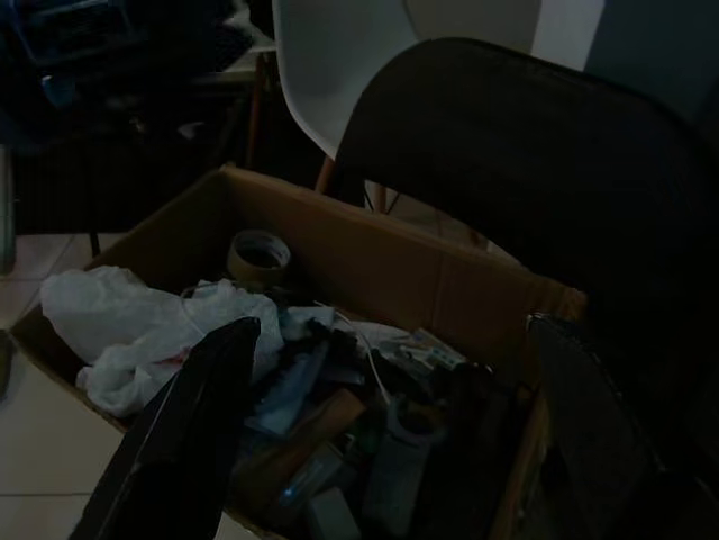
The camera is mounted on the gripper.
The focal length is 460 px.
Q1. is the point at x=462, y=335 behind the bag seen at x=136, y=321 depth-wise
(yes/no)
A1. yes

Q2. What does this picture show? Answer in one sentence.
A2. A dim view of an open cardboard box filled with assorted items, including a white plastic bag and a roll of tape, with chairs behind it and dark gripper fingers in the foreground.

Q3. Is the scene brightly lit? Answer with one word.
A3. No

Q4. For this image, determine the depth of the tape roll seen at x=260, y=257.
A4. Close to 59.8 centimeters.

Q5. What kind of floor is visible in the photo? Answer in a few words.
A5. A light tiled floor

Q6. What is the depth value of the point at x=600, y=106?
A6. Around 40.5 centimeters.

